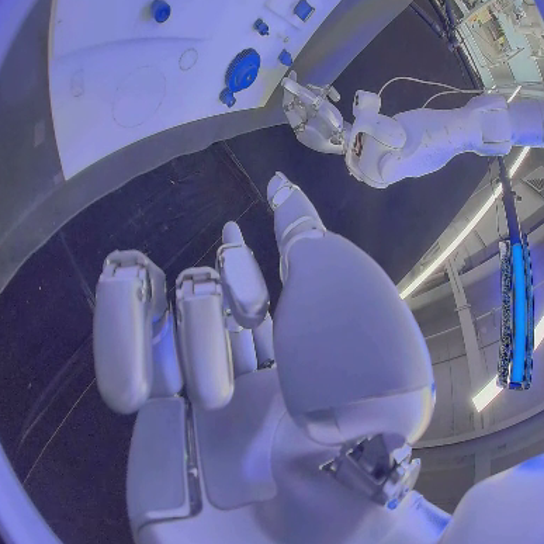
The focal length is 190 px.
Who's closer to the camera, pixel x=446, y=264 or pixel x=187, y=242? pixel x=187, y=242
How far does the camera sit from pixel x=305, y=49? Say it as you would aloud. twenty-eight centimetres
Could you estimate how far pixel x=193, y=182 is from the camera? Say it as you would aloud. seventy-nine centimetres
what is distance of pixel x=290, y=51 to the camera
Say it as you would aloud. twenty-six centimetres
Would pixel x=380, y=256 be farther from the viewpoint than pixel x=198, y=224? yep
How far apart, point to point, are pixel x=198, y=224 and pixel x=446, y=264? Say it as you would aloud. three hundred thirteen centimetres
